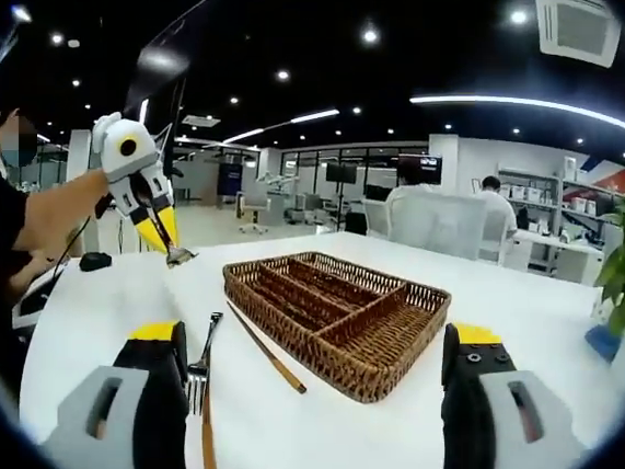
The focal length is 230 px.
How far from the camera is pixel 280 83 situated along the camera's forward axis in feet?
11.513

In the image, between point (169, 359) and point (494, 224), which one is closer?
point (169, 359)

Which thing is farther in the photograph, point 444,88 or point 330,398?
point 444,88

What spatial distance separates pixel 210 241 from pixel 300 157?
3437 millimetres

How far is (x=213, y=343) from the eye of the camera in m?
0.272

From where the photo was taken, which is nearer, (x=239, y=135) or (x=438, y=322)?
(x=438, y=322)

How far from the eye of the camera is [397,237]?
43.19 inches

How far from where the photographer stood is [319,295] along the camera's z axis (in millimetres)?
350

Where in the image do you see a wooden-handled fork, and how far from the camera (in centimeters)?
(204, 390), 18.3 centimeters

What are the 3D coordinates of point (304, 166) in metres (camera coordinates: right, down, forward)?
(-0.194, -1.750, 5.739)

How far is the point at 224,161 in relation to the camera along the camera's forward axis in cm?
543.3

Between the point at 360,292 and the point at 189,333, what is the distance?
11.30 inches

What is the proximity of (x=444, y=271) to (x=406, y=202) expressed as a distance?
522 millimetres

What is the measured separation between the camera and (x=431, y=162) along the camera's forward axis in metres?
2.719

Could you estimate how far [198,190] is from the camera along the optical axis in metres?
5.211

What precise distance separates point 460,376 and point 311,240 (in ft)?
2.866

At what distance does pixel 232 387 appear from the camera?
0.206 m

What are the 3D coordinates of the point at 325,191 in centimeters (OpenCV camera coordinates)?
(33.1, -108.1, 570.9)

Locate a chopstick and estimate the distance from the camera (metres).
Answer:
(268, 354), 0.261 metres
